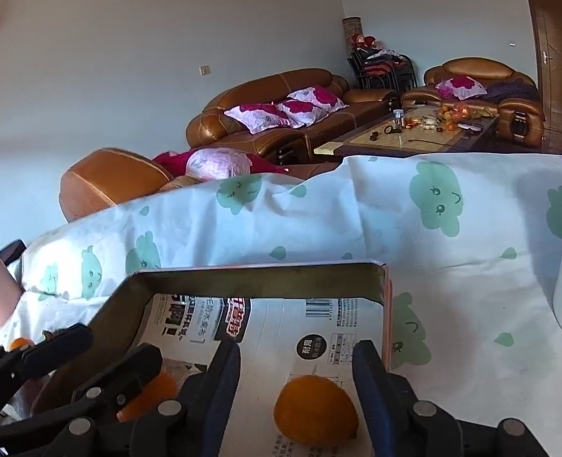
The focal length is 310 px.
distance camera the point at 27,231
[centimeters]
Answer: Approx. 174.7 centimeters.
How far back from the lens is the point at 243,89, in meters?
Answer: Approx. 2.691 meters.
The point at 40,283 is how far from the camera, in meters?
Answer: Approx. 0.346 meters.
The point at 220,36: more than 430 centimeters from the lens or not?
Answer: No.
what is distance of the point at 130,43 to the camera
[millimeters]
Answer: Approx. 2033 millimeters.
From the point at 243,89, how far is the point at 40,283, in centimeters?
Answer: Approx. 271.1 centimeters.
